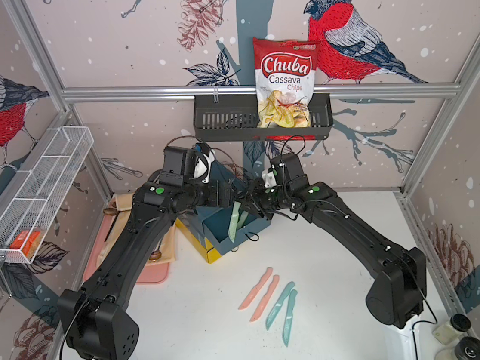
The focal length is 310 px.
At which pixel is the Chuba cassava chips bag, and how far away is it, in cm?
(285, 69), 83.3 cm
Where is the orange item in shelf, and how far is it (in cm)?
(29, 247), 66.8 cm
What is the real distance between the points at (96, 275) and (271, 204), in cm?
42.5
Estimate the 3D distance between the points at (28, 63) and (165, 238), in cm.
62.7
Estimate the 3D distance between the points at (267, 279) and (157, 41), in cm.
76.1
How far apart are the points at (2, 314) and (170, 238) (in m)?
0.51
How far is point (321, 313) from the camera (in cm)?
90.6
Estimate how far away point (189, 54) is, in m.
0.89
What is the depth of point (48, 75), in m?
0.88
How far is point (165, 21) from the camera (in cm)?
82.3
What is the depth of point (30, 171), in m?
0.78
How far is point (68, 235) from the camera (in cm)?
101.5
